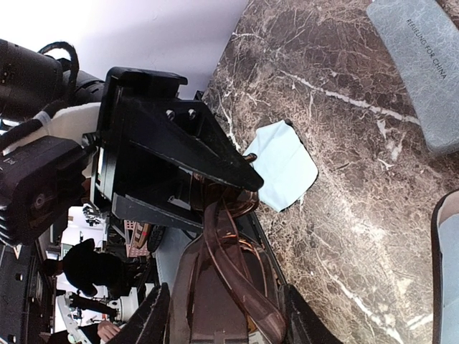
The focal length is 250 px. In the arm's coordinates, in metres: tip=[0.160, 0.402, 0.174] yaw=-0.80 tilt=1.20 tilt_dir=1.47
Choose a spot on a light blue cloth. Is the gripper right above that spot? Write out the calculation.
Light blue cloth: at (283, 165)
Spot straight below the gripper: (223, 297)
Gap right in the picture ≈ -0.119 m (measured in the arm's xy plane; from this camera angle, the point appears right of the landing spot)
Gap up in the picture ≈ 0.134 m
Picture right, in the arm's axes = (cos(yaw), sin(yaw)) = (cos(-0.80), sin(-0.80)) = (0.697, -0.717)
Picture up, in the arm's axes = (-sin(yaw), cos(yaw)) = (0.717, 0.697)
Move = gap right × picture right + gap up × picture up = -0.119 × (0.697, -0.717) + 0.134 × (0.717, 0.697) = (0.013, 0.179) m
New position = tip + move = (0.160, 0.402) + (0.013, 0.179) = (0.173, 0.581) m
Distance to move = √(0.013² + 0.179²) = 0.179 m
Lined up (within 0.02 m)? 0.179 ≥ 0.02, so no
